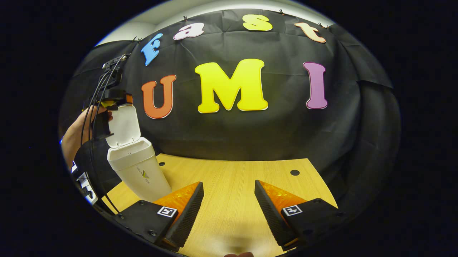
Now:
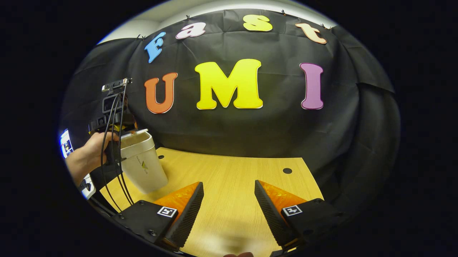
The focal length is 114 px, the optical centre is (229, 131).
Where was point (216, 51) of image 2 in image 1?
[216, 52]
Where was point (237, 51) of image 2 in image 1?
[239, 51]
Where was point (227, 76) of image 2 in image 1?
[230, 77]
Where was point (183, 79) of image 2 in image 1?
[182, 81]
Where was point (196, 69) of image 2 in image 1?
[196, 70]
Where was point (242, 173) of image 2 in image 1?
[248, 177]
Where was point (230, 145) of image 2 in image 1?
[235, 149]
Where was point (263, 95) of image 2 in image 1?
[268, 96]
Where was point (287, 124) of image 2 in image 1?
[292, 125]
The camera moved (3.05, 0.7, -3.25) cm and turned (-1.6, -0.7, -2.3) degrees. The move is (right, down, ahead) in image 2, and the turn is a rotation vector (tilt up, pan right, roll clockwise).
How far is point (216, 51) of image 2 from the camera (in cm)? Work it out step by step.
Same point in image 1: (216, 52)
Lens distortion: too large to triangulate
Estimated depth: about 51.2 cm
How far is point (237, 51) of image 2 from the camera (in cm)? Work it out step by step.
Same point in image 1: (239, 51)
Lens distortion: too large to triangulate
Estimated depth: about 49.1 cm
